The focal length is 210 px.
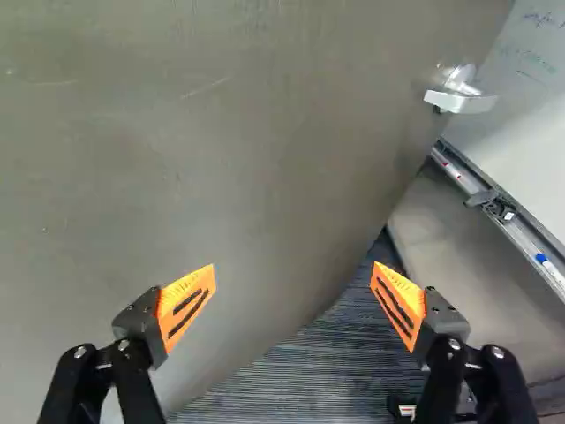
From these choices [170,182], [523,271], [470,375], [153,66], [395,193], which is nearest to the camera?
[470,375]

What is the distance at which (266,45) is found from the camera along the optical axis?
0.18m

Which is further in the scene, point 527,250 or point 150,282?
point 527,250

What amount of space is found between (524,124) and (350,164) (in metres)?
0.77

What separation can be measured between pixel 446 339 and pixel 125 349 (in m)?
0.16

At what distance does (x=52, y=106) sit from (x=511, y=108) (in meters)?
1.14

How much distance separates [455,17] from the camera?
0.26m

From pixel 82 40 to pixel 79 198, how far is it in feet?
0.41

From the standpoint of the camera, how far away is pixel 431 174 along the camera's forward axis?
1.26 metres

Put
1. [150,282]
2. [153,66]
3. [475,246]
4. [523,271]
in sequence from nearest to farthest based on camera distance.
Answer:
1. [153,66]
2. [150,282]
3. [523,271]
4. [475,246]

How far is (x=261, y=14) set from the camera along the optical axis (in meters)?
0.17

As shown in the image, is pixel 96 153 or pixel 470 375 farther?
pixel 96 153

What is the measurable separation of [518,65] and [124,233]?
1188 millimetres

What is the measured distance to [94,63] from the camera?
0.445ft

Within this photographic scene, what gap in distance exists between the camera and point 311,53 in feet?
0.67

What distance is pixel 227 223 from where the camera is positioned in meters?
0.30

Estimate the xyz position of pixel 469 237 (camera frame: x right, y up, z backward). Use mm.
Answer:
(823, -74, -959)

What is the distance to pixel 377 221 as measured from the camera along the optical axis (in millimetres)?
606

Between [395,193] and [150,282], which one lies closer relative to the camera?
[150,282]

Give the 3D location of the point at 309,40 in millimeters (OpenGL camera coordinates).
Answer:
(18, 170, -195)

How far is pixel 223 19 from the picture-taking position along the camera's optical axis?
6.13 inches

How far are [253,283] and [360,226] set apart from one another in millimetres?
312

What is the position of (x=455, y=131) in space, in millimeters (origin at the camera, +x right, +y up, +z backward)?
(744, 405, -935)
